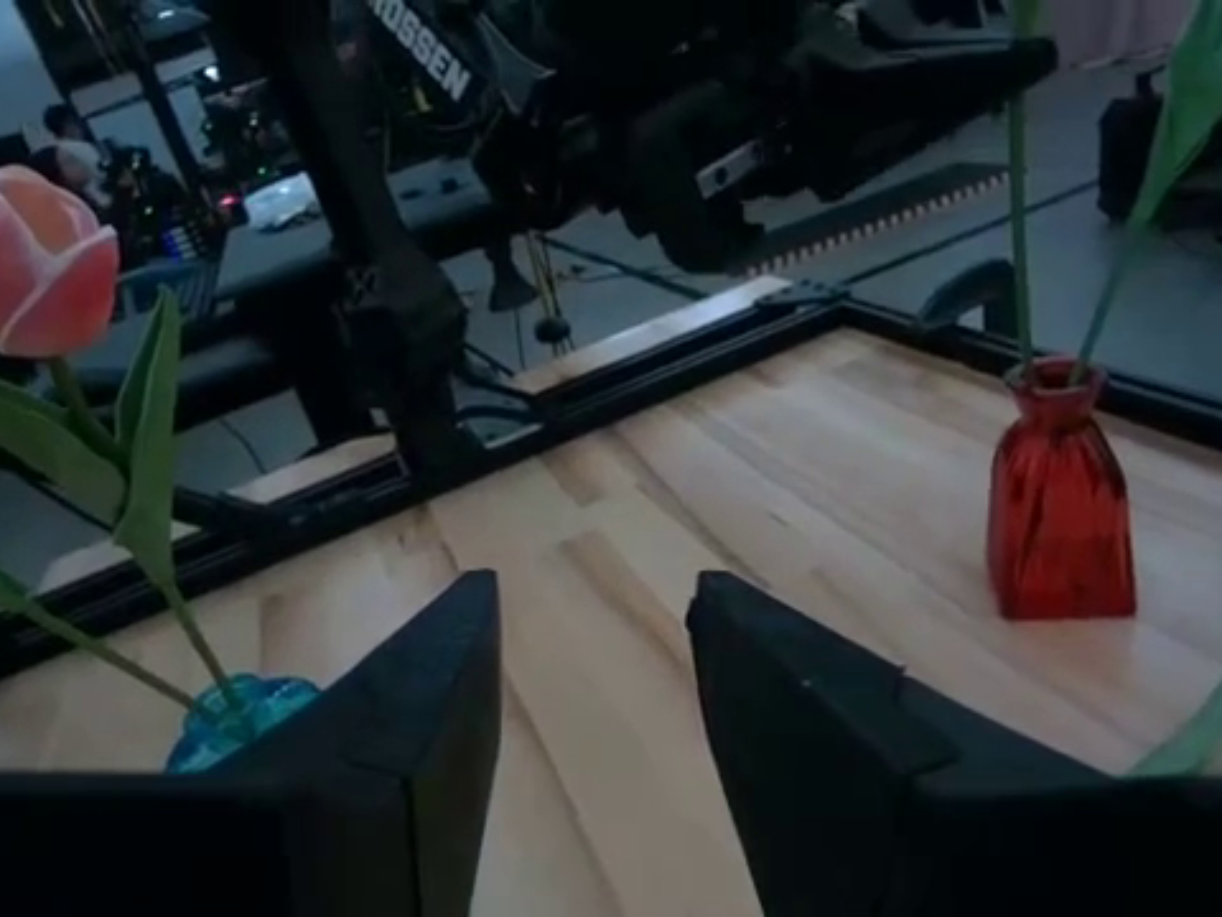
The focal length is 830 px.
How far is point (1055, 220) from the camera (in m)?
2.883
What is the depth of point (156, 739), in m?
0.480
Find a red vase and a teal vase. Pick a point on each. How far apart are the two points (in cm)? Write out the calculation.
Red vase: at (1052, 520), depth ≈ 35.3 cm
Teal vase: at (235, 719), depth ≈ 32.9 cm
Gap in the image plane ≈ 34.9 cm
Depth gap = 35.3 - 32.9 = 2.4 cm
Distance = sqrt(gap in the image plane^2 + depth gap^2) = sqrt(34.9^2 + 2.4^2) = 35.0 cm
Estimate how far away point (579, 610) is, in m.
0.474
